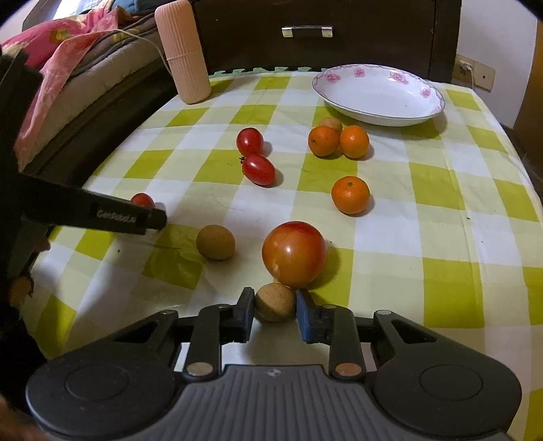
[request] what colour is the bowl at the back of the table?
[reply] white with pink-red markings
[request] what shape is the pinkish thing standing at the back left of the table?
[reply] tall cylinder
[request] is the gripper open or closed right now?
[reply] It's mostly closed, with its fingertips around a small brownish round fruit.
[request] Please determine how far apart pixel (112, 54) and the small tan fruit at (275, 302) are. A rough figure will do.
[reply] 19 in
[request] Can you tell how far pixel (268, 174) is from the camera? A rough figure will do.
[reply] 9 in
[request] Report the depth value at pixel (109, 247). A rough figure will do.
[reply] 9 in
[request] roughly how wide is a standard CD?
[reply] A standard CD is about 12 cm across.
